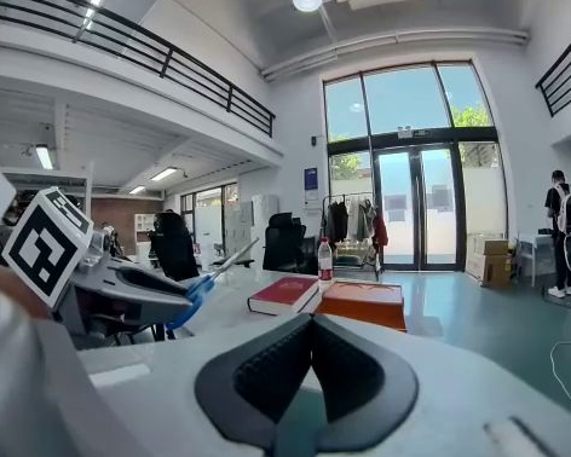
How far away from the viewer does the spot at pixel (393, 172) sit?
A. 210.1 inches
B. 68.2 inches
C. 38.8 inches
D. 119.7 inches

D

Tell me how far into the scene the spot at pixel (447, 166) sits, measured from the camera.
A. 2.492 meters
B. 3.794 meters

A

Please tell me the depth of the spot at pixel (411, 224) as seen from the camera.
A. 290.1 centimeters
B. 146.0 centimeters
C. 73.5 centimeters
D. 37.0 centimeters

A

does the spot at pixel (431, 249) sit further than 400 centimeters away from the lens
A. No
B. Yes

A

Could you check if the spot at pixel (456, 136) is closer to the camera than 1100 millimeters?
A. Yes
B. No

B

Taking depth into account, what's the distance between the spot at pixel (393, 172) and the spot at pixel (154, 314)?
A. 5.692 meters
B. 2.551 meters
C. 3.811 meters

C

